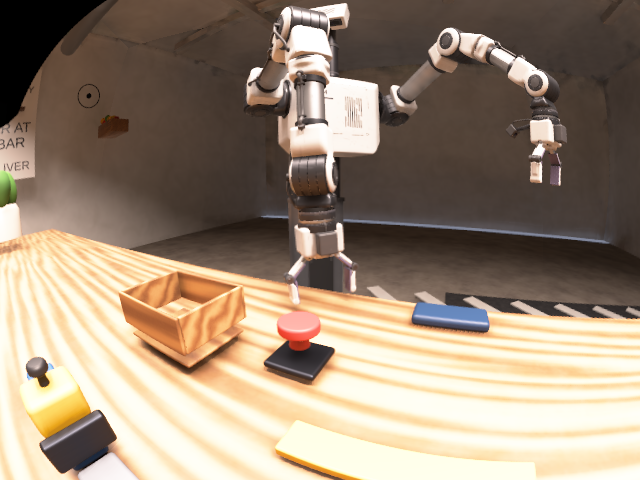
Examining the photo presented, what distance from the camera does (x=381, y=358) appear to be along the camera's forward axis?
344 mm

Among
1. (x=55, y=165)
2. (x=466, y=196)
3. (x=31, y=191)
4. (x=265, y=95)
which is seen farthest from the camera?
(x=466, y=196)

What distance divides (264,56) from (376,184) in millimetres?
3918

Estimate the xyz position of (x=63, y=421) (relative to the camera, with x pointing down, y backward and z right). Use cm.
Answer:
(14.6, -12.7, -20.7)

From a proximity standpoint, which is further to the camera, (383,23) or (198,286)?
(383,23)

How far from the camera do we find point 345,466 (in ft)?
0.559

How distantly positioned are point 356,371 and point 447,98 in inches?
263.07

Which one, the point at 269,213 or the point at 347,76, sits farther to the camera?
the point at 269,213

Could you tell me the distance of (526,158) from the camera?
4897 millimetres

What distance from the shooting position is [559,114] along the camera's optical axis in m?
4.283

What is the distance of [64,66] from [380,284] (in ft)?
17.866

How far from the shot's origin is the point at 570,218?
4.643m

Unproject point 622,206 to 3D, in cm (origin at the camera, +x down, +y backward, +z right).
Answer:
(-70.1, -347.6, 633.3)

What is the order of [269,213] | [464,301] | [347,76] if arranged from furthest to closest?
[269,213]
[347,76]
[464,301]

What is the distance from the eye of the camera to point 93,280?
0.593 meters

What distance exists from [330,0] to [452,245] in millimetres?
4259

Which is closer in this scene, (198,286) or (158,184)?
(198,286)

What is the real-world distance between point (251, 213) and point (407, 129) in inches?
175.51

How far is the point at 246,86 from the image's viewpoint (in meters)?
0.764

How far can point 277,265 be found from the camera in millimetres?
3353

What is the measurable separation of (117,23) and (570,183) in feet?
30.218

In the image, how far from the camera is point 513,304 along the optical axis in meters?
1.978

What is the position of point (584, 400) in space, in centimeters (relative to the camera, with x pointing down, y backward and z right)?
(18.6, -18.8, 30.7)
